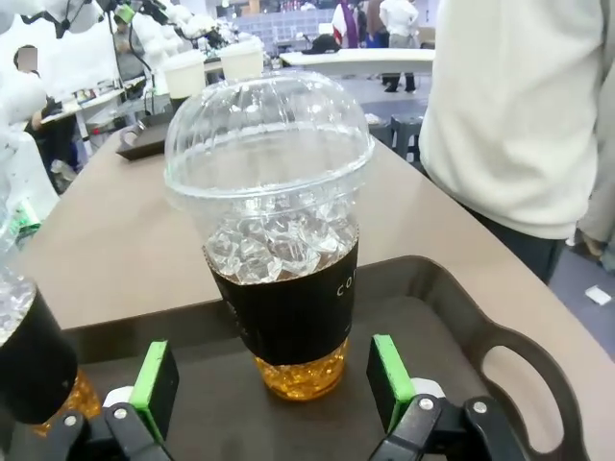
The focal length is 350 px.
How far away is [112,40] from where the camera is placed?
2.009 m

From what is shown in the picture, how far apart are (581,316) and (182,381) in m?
1.655

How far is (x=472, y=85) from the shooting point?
394mm

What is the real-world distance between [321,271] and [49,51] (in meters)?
2.743

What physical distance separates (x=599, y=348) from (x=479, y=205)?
0.289 metres

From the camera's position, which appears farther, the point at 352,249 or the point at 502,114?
the point at 502,114

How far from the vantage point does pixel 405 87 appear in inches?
188.83

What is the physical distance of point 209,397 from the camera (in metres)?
0.213

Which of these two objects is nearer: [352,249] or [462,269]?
[352,249]

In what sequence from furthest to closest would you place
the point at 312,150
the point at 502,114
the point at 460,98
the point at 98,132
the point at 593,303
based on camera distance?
the point at 98,132
the point at 593,303
the point at 460,98
the point at 502,114
the point at 312,150

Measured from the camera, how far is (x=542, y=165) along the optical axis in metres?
0.357

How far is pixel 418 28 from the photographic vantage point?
437.4 cm

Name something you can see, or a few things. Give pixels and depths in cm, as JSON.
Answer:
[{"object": "iced cup", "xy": [272, 239], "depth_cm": 11.3}]

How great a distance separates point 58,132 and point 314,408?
10.471 feet

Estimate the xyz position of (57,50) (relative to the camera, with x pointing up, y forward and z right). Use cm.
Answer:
(130.2, 168.5, -173.1)

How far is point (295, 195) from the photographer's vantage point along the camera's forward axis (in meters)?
0.100

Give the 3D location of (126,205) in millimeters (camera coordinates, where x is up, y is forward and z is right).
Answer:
(51, 471, -272)

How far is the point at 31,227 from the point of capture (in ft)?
2.291
